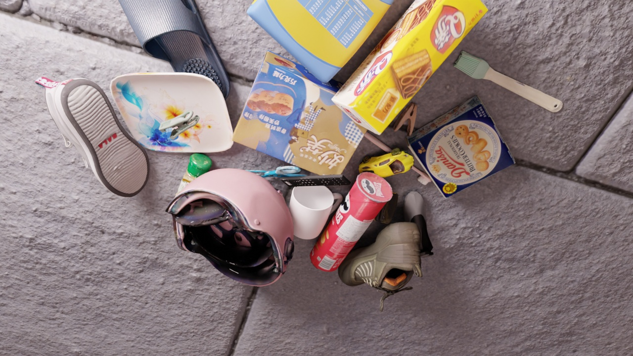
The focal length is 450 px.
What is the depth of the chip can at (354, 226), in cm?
88.8
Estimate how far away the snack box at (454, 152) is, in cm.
82.6
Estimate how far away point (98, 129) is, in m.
0.759
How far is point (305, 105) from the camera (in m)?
0.750
